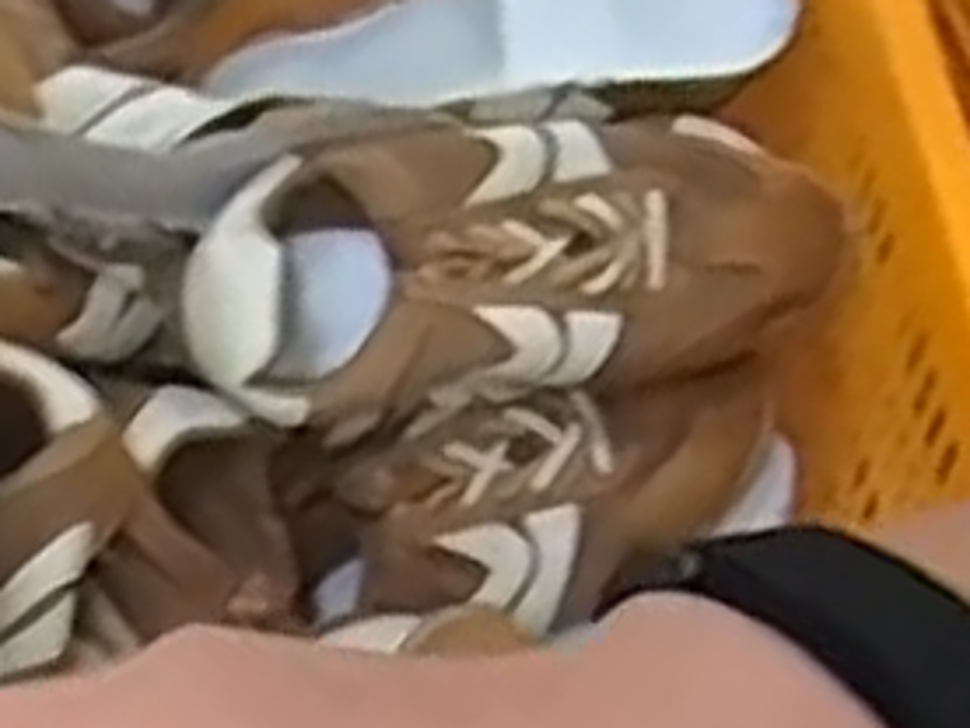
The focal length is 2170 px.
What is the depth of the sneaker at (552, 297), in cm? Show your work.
Edges: (177, 314), (835, 205)
Physical size across the view ~ 25.1 cm
Apparent size = sqrt((835 - 177)**2 + (314 - 205)**2) = 667 px
Depth = focal length * physical size / apparent size = 2170 * 25.1 / 667 = 81.7 cm
